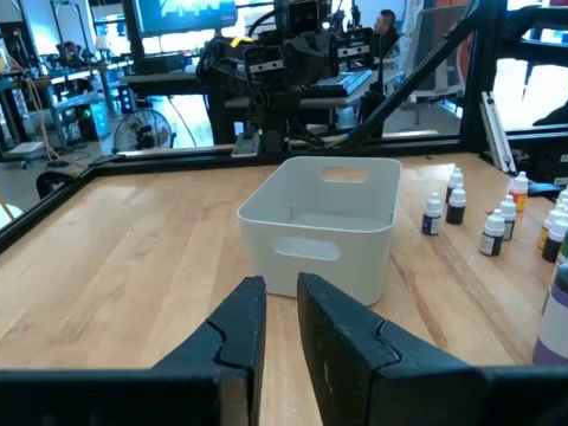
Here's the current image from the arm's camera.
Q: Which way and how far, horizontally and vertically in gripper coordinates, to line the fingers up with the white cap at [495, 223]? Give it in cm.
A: Right: 25 centimeters / down: 8 centimeters
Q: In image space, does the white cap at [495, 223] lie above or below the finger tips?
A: Above
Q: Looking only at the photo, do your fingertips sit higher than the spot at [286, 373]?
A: Yes
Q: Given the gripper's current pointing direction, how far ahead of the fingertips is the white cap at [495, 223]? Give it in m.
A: 0.27 meters
